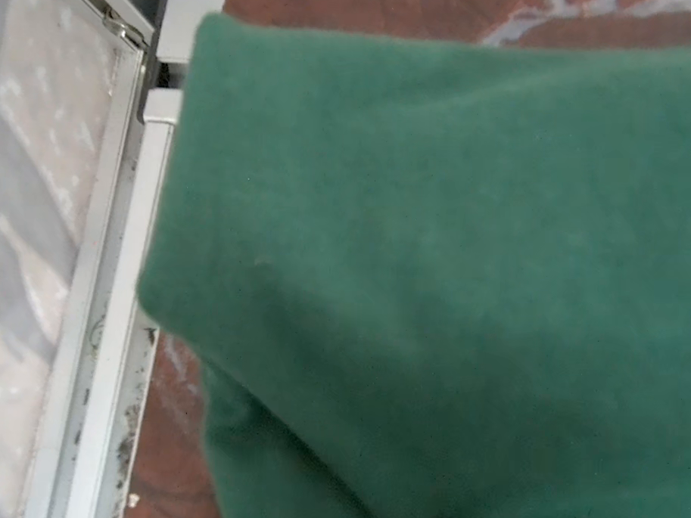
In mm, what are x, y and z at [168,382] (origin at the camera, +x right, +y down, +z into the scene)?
(-44, 29, 121)

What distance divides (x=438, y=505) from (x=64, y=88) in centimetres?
17.9

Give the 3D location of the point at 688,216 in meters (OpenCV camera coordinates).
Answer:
(0.052, -0.006, 0.090)

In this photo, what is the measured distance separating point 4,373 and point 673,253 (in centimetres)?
19.4

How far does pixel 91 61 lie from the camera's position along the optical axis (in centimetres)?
18.5

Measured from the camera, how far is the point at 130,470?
0.12m

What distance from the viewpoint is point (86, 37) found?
18.2cm

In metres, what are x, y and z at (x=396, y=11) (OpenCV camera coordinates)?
(0.011, -0.055, 0.127)

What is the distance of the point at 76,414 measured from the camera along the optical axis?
16.5 centimetres

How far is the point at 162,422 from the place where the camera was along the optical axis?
0.392 ft

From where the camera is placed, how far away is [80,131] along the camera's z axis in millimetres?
186

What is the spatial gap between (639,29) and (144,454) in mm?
141

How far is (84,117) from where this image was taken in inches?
7.35

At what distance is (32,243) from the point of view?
172 mm

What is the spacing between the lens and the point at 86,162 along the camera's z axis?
19.1cm

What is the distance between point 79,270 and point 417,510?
0.451 ft
